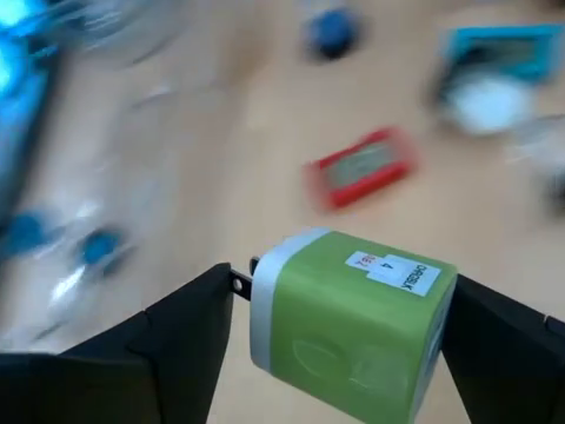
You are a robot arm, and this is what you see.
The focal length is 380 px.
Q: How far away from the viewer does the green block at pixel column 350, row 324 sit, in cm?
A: 7.2 cm
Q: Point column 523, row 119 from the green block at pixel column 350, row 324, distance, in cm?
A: 21.9 cm
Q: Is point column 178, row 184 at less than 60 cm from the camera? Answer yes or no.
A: yes
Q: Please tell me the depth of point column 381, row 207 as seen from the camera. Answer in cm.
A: 24.6 cm
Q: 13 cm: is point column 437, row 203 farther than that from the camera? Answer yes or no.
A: yes
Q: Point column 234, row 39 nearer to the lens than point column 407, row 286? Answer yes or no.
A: no
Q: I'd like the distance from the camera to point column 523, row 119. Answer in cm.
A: 22.7 cm
